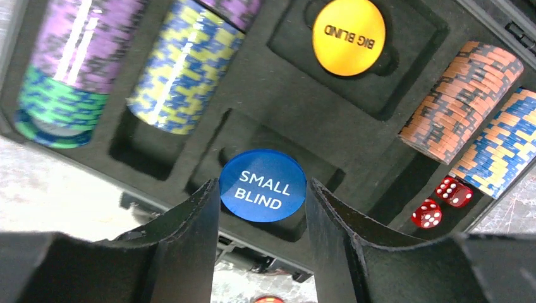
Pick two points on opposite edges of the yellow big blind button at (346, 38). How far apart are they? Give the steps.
Physical span ≈ 4.7 cm
Opposite edges: (313, 38), (385, 38)
Span in pixels = 385 − 313 = 72 px
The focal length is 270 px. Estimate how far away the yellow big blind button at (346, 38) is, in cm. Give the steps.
Distance = focal length × physical span / span in pixels = 270 × 4.7 / 72 = 17.6 cm
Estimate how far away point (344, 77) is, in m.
0.18
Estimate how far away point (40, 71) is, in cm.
13.7
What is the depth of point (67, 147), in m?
0.16
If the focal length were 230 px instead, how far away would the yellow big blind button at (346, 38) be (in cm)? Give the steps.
Distance = focal length × physical span / span in pixels = 230 × 4.7 / 72 = 15.0 cm
